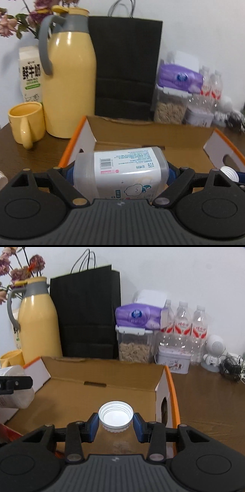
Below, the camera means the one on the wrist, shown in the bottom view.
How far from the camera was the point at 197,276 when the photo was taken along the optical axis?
377mm

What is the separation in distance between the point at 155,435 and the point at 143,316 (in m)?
0.342

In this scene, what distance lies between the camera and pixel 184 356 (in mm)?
396

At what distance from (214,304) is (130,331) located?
0.357 meters

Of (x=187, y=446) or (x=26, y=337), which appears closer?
(x=187, y=446)

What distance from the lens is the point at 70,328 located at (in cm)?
46.1

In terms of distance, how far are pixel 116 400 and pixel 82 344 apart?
0.875ft

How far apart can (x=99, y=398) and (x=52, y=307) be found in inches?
12.08

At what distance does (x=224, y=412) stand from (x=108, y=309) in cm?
42.2

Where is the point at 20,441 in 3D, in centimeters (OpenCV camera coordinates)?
(-5.6, 3.8, 5.3)

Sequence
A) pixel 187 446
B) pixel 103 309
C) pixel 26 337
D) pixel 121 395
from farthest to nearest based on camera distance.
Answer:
pixel 103 309, pixel 26 337, pixel 121 395, pixel 187 446

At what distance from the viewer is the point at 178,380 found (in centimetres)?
37.8

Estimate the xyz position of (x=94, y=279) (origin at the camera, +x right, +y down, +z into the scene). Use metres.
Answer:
(-0.084, -0.286, 0.369)

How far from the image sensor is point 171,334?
45.8 cm

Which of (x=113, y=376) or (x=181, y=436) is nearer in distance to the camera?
(x=181, y=436)

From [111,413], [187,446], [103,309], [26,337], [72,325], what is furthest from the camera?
[72,325]

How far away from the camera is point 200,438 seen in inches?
2.72

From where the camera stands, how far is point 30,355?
1.182 feet

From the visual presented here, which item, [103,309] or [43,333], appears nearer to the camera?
[43,333]

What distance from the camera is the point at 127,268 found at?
1.395 feet

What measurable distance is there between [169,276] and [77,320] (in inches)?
14.44

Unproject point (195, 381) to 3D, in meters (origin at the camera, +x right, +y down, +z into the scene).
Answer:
(0.216, 0.032, 0.375)

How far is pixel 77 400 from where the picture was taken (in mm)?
290
